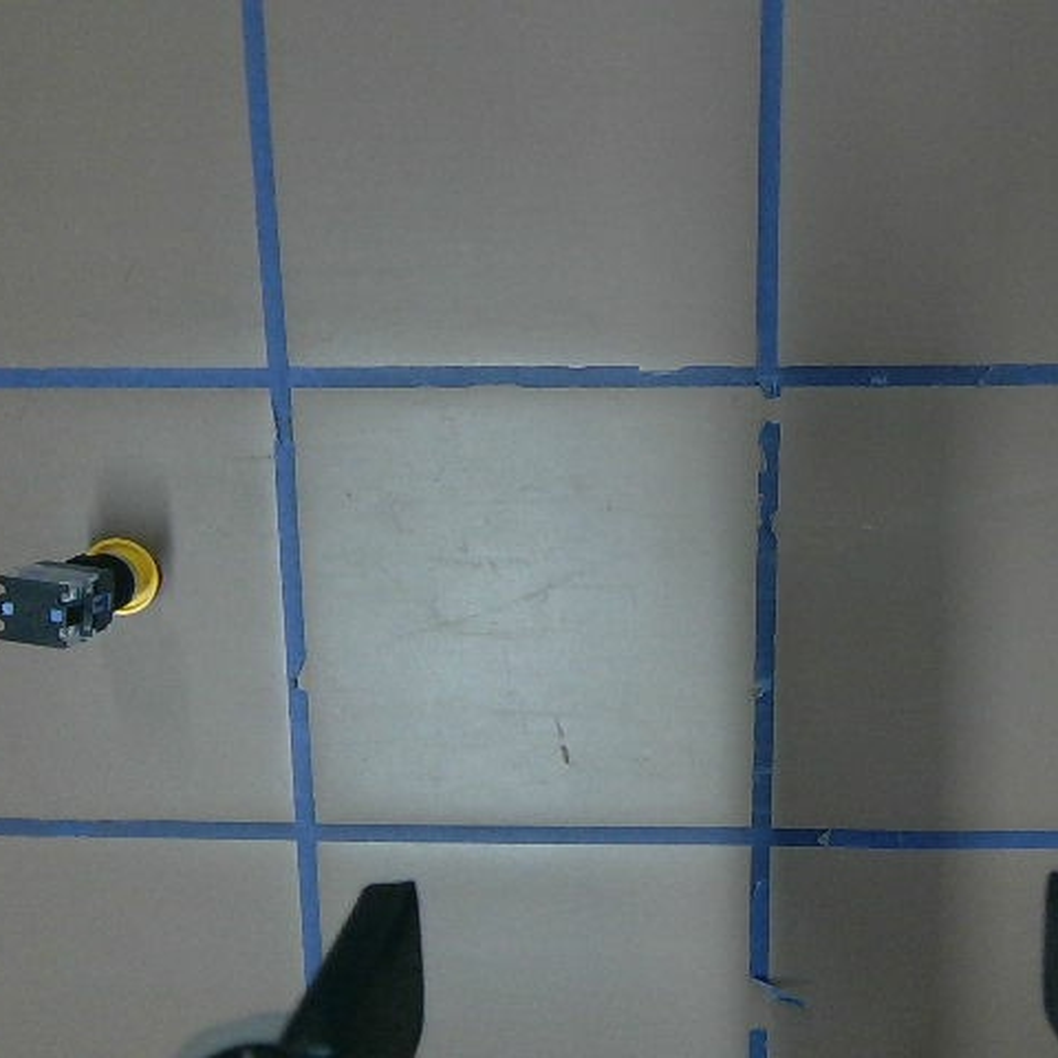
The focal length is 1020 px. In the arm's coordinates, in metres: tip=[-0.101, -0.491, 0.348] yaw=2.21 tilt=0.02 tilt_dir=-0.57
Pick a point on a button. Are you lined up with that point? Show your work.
Button: at (45, 605)
Going straight down, the gripper lands at: (691, 561)
Offset right in the image: about -0.285 m
Offset up in the image: about -0.004 m
Image right, in the arm's axes = (cos(yaw), sin(yaw)) = (cos(2.21), sin(2.21)) = (-0.597, 0.803)
Image up, in the arm's axes = (-sin(yaw), cos(yaw)) = (-0.803, -0.597)
Move = offset right * image right + offset up * image up = -0.285 * (-0.597, 0.803) + (-0.004) * (-0.803, -0.597) = (0.173, -0.226) m
Goal = tip + move = (-0.101, -0.491) + (0.173, -0.226) = (0.072, -0.717) m
Length of the move = sqrt(0.173^2 + (-0.226)^2) = 0.285 m
Lined up (within 0.02 m)? 0.285 >= 0.02, so no
